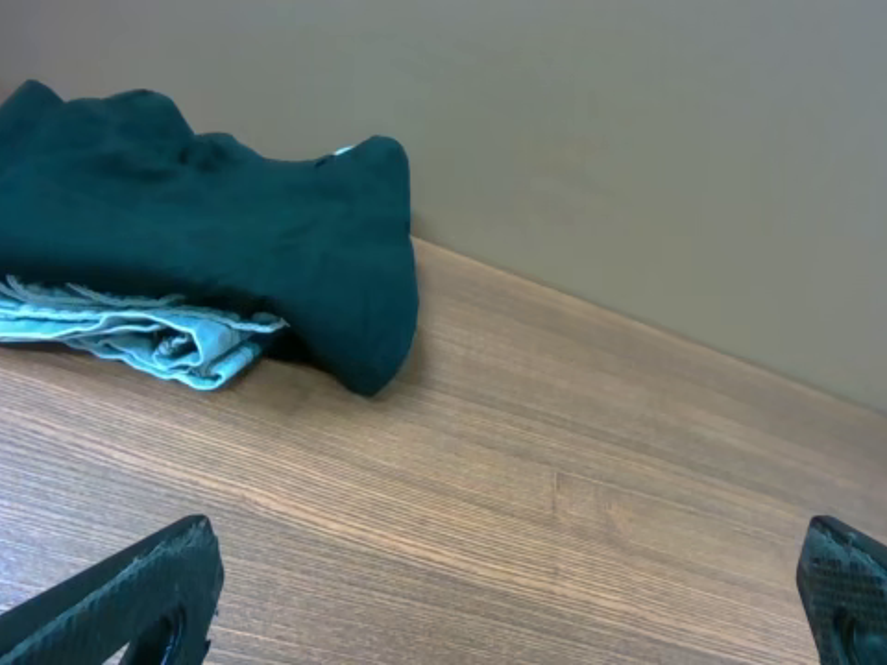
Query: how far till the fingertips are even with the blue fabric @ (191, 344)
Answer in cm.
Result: Still 22.5 cm.
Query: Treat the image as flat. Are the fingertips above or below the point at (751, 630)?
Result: The fingertips appear above the point at (751, 630) in the image.
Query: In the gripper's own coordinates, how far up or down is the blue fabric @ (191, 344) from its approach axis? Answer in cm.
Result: Go 8.0 cm down.
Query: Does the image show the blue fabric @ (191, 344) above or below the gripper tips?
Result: In the image, the blue fabric @ (191, 344) is above the gripper tips.
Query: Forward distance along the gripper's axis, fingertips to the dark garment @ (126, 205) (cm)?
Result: 26.2 cm forward.
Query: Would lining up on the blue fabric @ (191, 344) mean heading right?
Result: nope
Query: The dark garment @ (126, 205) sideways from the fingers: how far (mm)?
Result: From here, 220 mm to the left.
